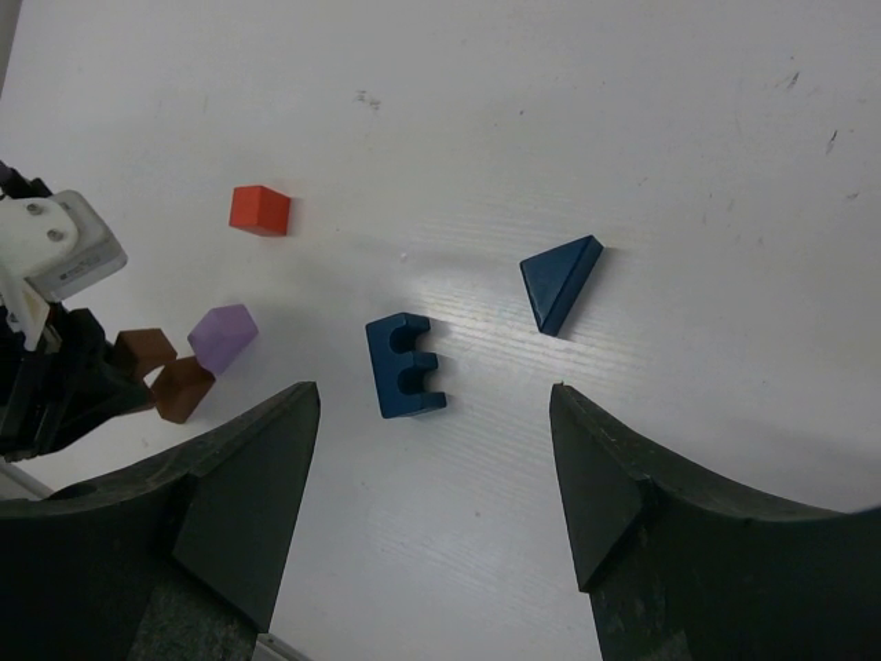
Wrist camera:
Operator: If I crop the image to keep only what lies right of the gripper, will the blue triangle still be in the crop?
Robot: Yes.
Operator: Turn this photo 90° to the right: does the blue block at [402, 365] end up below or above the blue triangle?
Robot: Above.
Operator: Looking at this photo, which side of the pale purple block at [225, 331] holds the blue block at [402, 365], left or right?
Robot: Right.
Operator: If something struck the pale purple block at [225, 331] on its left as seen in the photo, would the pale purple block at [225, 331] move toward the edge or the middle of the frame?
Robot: The middle.
